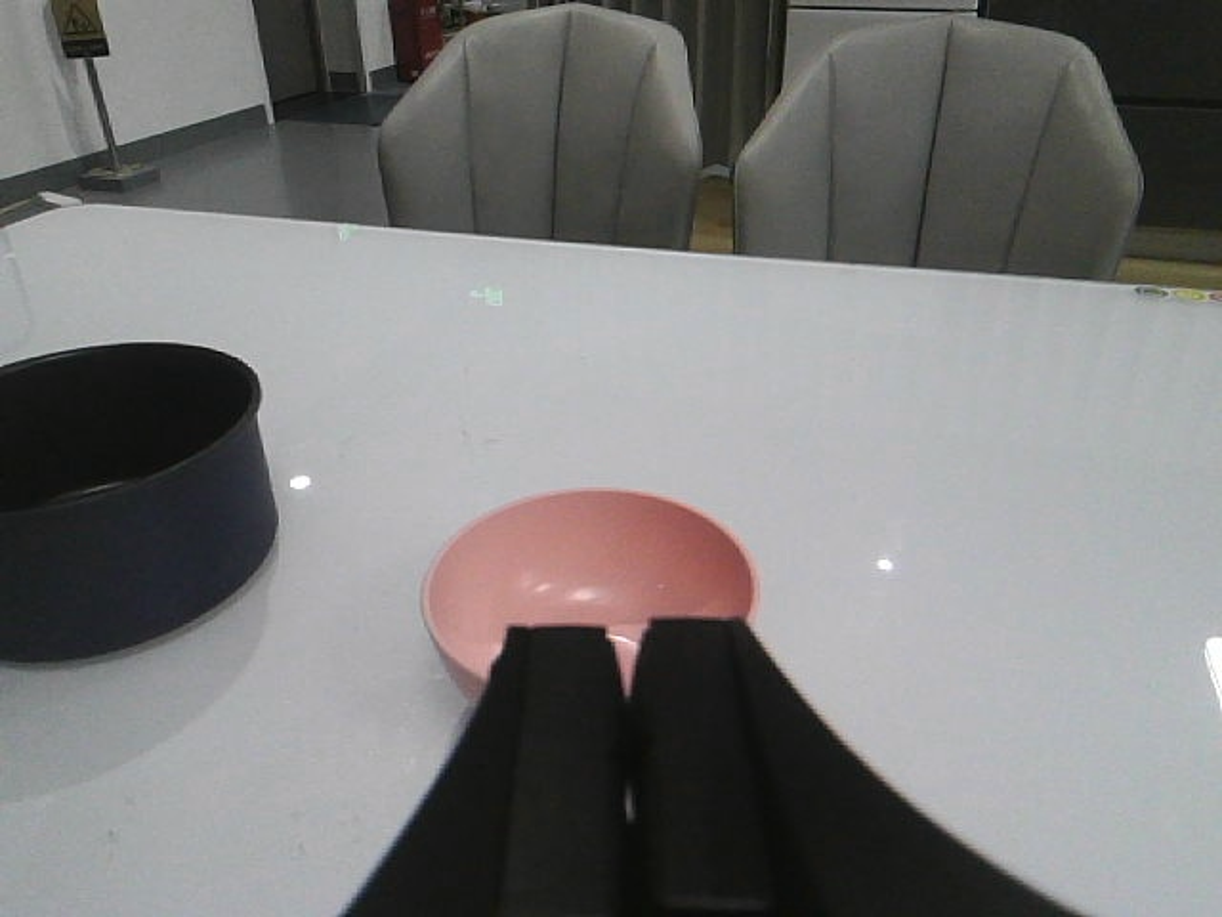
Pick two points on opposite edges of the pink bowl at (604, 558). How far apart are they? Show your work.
Real size ≈ 13.5 cm
Edge pixels: (422, 600), (753, 576)
Size in pixels = √((753 − 422)² + (600 − 576)²) = 332 px
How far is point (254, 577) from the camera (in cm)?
47.7
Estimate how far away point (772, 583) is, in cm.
46.9
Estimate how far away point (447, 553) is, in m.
0.394
